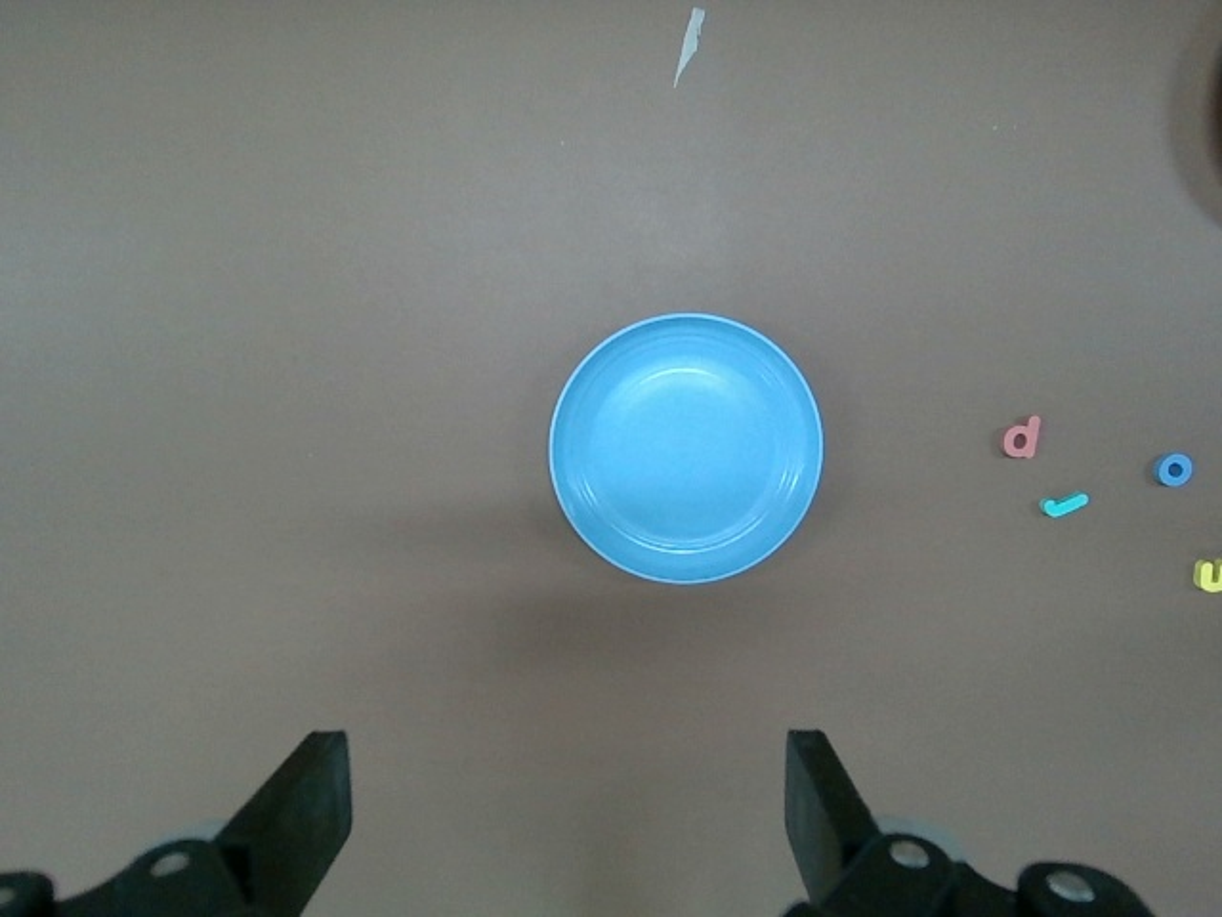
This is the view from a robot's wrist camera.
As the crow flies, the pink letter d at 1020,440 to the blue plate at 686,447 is 25 cm.
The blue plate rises 2 cm from the work surface.
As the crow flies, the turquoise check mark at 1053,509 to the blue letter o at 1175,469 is 10 cm.
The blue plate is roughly 20 cm across.
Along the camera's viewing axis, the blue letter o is 56 cm out.
